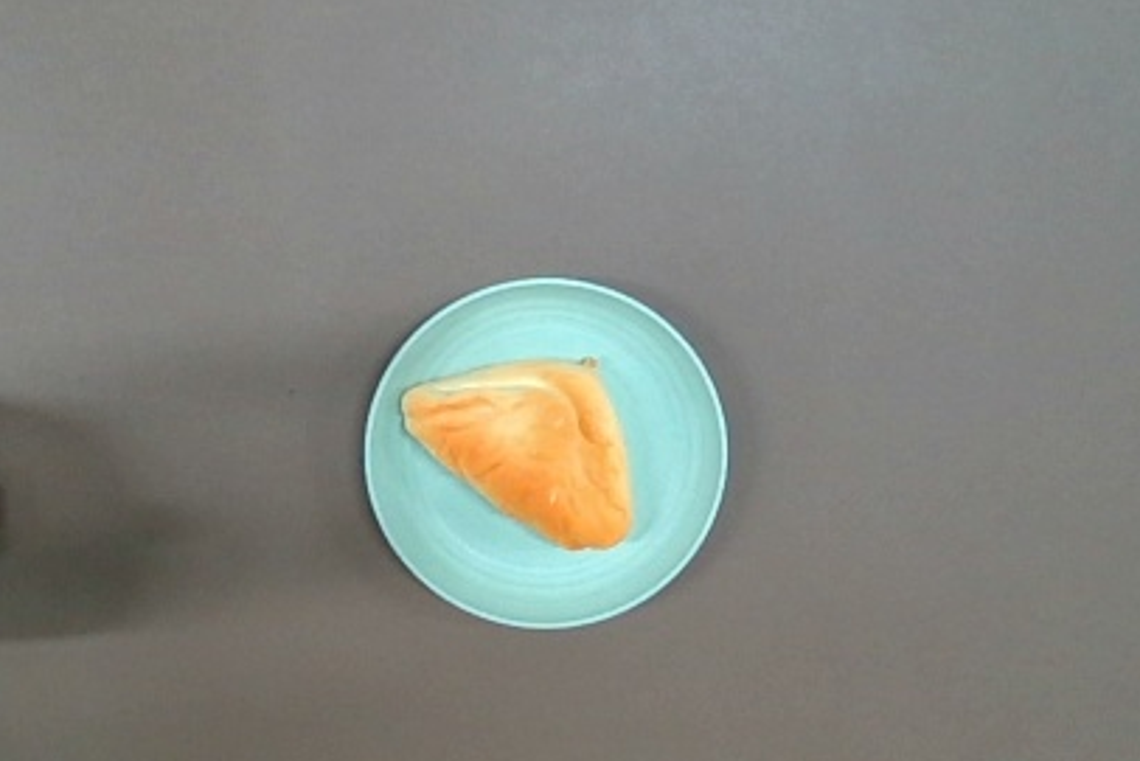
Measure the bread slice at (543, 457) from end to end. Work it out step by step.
Actual span: about 9.2 cm
Edges: (458, 475), (623, 442)
Apparent span = sqrt((623 - 458)^2 + (475 - 442)^2) = 168 px
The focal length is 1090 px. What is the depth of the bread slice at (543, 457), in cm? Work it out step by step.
Depth = focal length * actual span / apparent span = 1090 * 9.2 / 168 = 59.7 cm
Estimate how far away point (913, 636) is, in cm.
64.1
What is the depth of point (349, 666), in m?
0.652
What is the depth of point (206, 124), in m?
0.582
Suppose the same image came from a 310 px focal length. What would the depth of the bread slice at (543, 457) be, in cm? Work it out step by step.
Depth = focal length * actual span / apparent span = 310 * 9.2 / 168 = 17.0 cm
